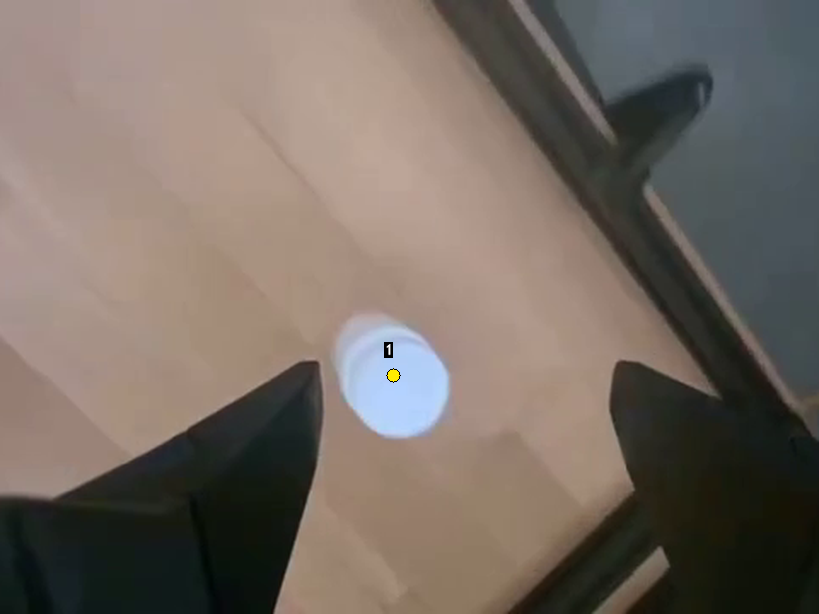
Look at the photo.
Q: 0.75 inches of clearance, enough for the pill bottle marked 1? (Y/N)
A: N
